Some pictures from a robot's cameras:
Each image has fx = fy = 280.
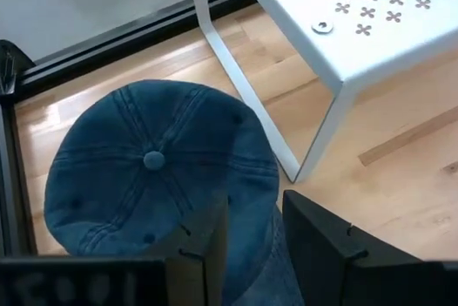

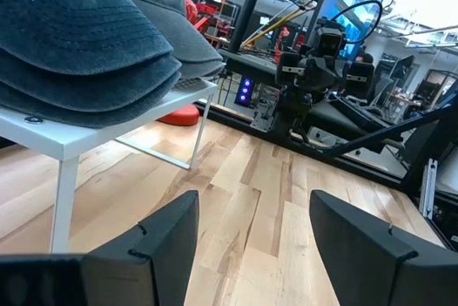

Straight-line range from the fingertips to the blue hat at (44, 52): 0.163 m.
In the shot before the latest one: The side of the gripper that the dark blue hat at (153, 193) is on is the left.
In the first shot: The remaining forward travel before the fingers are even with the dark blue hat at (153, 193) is 0.111 m.
